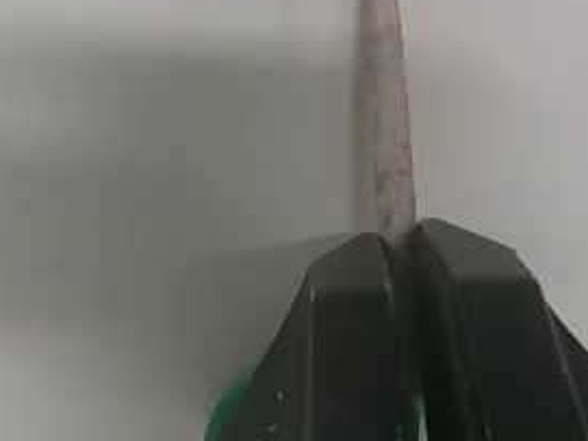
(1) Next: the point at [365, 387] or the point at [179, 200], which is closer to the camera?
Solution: The point at [365, 387]
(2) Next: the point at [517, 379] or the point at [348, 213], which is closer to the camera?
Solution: The point at [517, 379]
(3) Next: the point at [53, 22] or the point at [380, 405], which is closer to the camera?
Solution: The point at [380, 405]
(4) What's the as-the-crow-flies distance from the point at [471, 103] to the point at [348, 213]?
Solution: ~21 mm
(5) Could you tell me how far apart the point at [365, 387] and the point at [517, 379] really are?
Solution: ~12 mm
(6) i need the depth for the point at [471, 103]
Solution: ~104 mm
